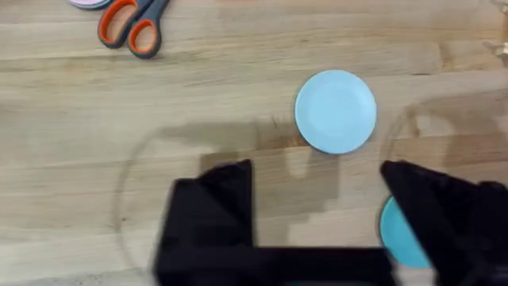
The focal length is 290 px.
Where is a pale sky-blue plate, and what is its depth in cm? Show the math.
Pixel: (336, 102)
Edge pixels: (335, 70), (335, 153)
Apparent size = 153 - 70 = 83 px
Physical size ≈ 11.5 cm
Depth = focal length × physical size / apparent size = 290 × 11.5 / 83 = 40.2 cm
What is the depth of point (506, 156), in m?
0.43
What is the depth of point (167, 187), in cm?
37.8
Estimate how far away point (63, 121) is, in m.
0.37
